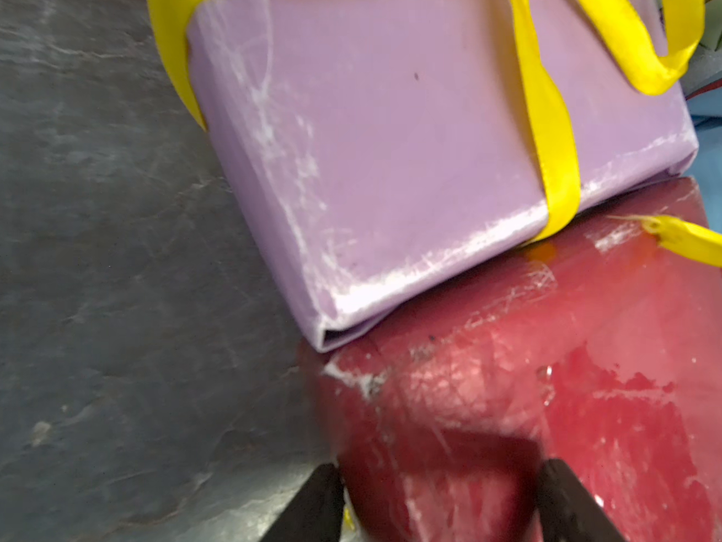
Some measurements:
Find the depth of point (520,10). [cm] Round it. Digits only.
8
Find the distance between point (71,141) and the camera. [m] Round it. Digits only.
0.13
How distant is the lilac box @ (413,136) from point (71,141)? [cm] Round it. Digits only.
11
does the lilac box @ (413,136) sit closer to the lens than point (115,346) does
Yes.
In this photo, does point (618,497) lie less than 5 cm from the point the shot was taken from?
No.
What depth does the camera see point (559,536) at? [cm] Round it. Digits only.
7
